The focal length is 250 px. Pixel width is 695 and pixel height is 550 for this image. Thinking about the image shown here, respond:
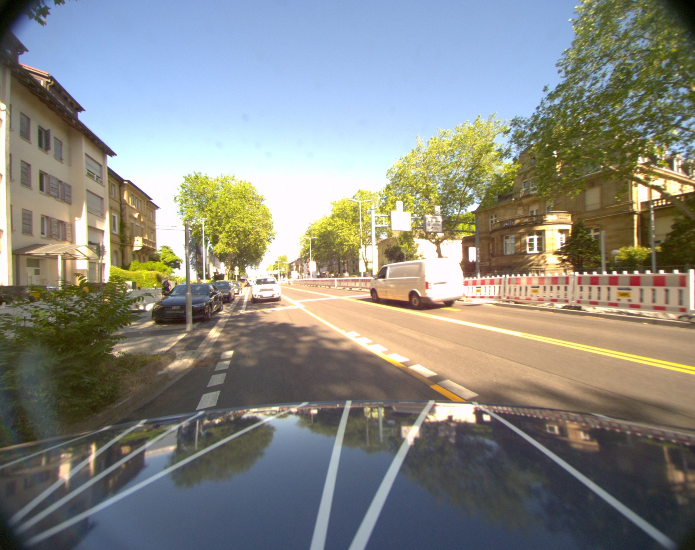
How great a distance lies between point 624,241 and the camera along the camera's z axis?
2247 centimetres

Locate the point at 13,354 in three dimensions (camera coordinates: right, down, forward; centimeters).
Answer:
(-345, 82, 254)

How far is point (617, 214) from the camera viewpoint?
2280 centimetres

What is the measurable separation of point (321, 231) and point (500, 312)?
185 ft

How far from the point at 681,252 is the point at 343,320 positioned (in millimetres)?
22876

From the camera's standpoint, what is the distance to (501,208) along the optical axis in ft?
110

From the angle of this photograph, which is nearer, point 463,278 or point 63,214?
point 463,278

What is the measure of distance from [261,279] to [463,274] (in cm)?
1298

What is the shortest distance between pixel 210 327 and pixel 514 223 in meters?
30.9

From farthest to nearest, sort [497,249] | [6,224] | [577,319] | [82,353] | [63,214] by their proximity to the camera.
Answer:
[497,249]
[63,214]
[6,224]
[577,319]
[82,353]

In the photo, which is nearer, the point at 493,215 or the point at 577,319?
the point at 577,319

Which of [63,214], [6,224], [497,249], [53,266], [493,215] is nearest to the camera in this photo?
[6,224]

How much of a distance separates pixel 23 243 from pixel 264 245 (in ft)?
107

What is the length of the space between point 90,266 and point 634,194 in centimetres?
4667

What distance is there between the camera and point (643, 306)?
38.6ft

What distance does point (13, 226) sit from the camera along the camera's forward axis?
13782 millimetres

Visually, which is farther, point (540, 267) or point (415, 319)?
point (540, 267)

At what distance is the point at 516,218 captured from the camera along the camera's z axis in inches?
1068

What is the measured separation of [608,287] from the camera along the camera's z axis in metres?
6.49

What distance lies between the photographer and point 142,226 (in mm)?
29971

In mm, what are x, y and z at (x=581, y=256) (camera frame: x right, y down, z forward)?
(19736, -1552, 20533)

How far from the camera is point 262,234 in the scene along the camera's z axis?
140ft

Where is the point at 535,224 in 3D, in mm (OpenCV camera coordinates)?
(19865, -5348, 25860)
